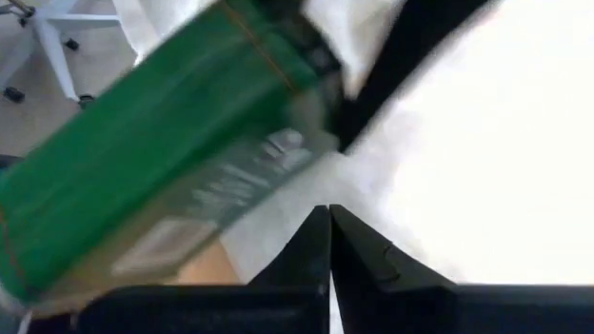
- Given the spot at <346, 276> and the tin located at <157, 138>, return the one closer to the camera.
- the tin located at <157, 138>
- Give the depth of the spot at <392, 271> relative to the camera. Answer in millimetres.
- 61 mm
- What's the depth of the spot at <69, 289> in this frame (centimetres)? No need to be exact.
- 7 cm
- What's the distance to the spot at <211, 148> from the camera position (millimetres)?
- 59 mm
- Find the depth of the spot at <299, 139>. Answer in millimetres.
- 80 mm
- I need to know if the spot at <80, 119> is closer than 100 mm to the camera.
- yes
